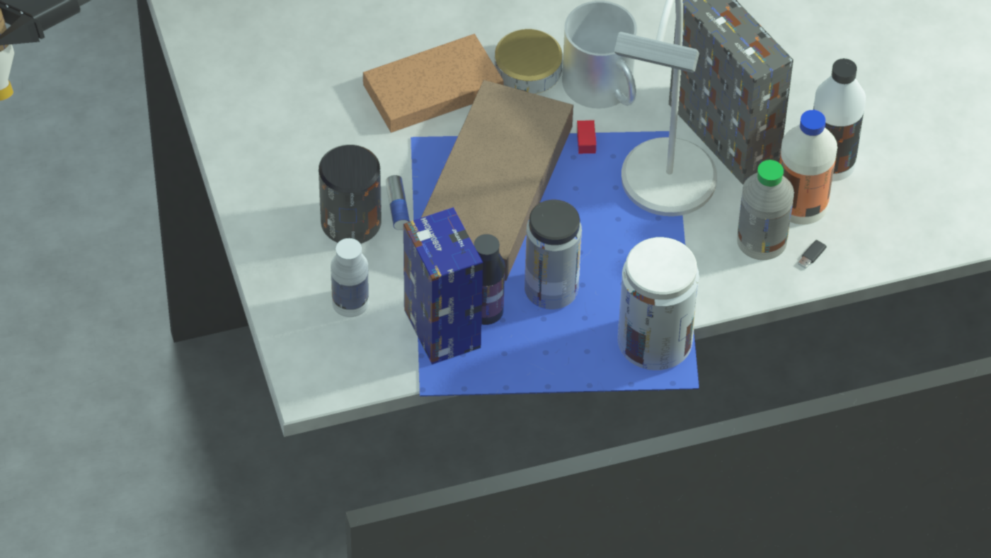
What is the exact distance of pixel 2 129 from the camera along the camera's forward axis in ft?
17.51

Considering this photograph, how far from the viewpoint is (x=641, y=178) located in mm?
4284

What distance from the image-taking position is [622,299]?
4.07 meters

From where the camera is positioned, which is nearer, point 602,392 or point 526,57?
point 526,57

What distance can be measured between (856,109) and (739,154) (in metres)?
0.16

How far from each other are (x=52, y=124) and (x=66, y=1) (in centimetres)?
115.8

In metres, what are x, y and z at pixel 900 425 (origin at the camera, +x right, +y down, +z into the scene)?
(0.436, 0.158, 3.780)

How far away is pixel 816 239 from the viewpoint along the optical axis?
424.9 centimetres

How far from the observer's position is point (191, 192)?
15.881ft

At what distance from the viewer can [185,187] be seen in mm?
4828

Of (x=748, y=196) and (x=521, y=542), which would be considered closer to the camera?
(x=521, y=542)

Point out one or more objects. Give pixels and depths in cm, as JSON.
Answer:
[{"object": "can", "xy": [529, 60], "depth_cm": 437.4}, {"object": "plug", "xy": [812, 253], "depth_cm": 423.5}]

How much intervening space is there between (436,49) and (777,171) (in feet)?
1.65

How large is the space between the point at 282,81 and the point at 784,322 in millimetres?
1063

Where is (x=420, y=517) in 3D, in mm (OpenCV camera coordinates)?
(-78, 248, 3644)

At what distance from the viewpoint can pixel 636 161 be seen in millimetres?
4300

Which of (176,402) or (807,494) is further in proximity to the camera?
(176,402)

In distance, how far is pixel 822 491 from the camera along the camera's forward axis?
3.84 m
